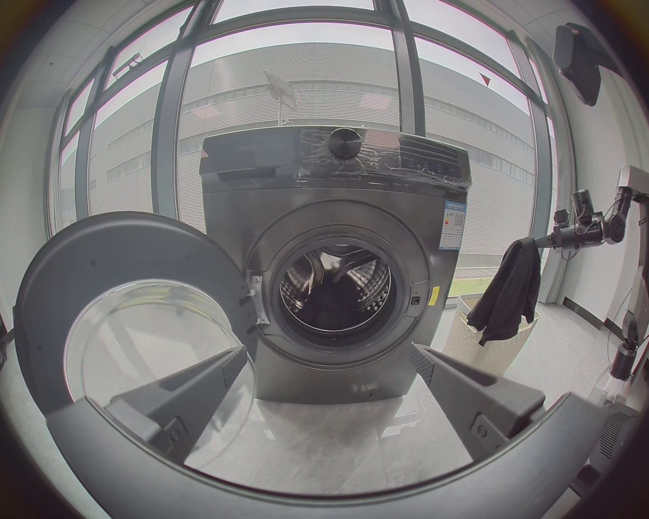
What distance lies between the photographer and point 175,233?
0.643 feet

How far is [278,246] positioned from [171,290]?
0.689 feet

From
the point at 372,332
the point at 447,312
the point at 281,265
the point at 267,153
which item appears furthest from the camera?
the point at 447,312

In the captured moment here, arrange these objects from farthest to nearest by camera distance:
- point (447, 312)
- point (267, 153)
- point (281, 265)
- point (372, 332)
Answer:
point (447, 312) > point (372, 332) > point (281, 265) > point (267, 153)

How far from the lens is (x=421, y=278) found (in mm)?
384

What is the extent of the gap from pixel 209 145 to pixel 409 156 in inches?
15.79

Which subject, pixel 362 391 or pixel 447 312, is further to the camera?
pixel 447 312

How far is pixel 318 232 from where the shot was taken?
34.9 centimetres

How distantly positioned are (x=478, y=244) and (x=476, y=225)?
14.6 cm

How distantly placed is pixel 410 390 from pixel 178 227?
882mm

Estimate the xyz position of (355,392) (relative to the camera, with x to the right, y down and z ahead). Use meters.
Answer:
(0.107, 0.454, 0.504)

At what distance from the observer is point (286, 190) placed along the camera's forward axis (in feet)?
1.023

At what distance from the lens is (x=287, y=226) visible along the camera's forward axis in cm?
34.0

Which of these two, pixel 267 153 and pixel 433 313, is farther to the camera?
pixel 433 313

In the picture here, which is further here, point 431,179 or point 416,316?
point 416,316

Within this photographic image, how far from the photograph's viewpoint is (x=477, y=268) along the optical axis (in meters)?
1.071

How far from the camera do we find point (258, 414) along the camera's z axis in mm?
475

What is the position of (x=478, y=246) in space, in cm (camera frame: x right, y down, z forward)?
(112.5, -9.5, 101.7)

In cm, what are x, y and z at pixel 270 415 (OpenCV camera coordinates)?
(-19.1, 55.6, 47.9)

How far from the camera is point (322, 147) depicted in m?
0.286

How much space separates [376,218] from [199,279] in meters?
0.335

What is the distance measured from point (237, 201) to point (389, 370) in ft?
2.021

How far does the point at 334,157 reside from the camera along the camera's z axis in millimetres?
289
